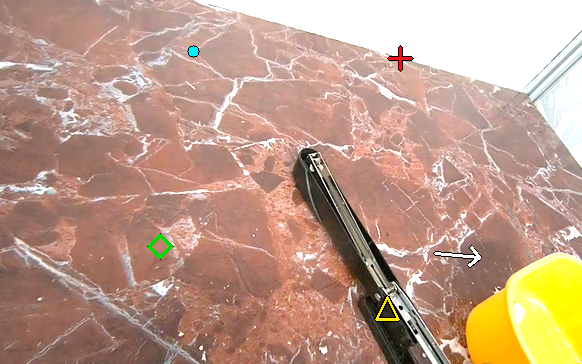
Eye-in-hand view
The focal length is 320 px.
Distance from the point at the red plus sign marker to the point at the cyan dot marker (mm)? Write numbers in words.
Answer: Three hundred fifty-eight millimetres.
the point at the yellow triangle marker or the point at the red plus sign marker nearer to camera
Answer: The point at the yellow triangle marker.
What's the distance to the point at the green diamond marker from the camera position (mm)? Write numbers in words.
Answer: Two hundred forty-four millimetres.
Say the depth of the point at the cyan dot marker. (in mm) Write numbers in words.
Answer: Three hundred eighty-four millimetres.
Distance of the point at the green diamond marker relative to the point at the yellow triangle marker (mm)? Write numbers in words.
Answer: One hundred seventy-nine millimetres.
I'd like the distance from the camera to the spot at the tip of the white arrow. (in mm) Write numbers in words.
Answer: Three hundred forty-eight millimetres.
